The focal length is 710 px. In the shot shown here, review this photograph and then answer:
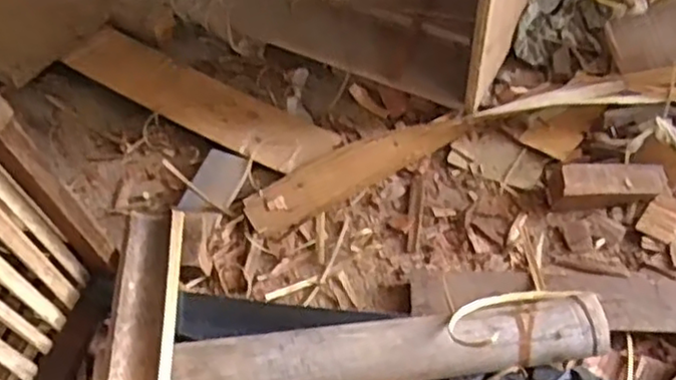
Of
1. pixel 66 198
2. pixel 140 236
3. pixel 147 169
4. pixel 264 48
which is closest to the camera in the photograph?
pixel 66 198

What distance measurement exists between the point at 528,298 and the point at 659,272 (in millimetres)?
178

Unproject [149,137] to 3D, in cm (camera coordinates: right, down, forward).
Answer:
(-25.5, -7.1, 96.8)

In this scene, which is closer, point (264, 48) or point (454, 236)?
point (454, 236)

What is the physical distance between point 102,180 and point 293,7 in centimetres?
38.1

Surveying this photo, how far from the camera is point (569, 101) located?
36.44 inches

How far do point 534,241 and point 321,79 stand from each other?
1.223 feet

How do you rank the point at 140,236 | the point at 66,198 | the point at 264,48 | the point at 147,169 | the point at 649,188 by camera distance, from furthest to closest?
the point at 264,48, the point at 147,169, the point at 649,188, the point at 140,236, the point at 66,198

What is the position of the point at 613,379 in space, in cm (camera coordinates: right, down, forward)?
(29.4, 20.3, 74.9)

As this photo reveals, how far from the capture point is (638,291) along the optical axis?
0.782 meters

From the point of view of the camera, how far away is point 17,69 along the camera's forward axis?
0.988m

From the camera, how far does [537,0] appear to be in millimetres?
1007

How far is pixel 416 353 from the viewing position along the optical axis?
0.710 meters

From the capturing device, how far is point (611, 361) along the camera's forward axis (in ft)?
2.476

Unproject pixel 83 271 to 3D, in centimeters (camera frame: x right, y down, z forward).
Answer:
(-27.0, 8.7, 75.7)

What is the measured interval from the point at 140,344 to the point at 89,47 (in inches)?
19.79

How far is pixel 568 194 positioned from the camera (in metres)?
0.857

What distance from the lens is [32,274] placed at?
0.687 m

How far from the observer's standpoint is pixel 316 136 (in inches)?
37.26

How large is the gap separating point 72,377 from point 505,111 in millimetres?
614

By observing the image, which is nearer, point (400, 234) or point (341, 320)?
point (341, 320)

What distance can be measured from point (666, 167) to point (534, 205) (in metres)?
0.172
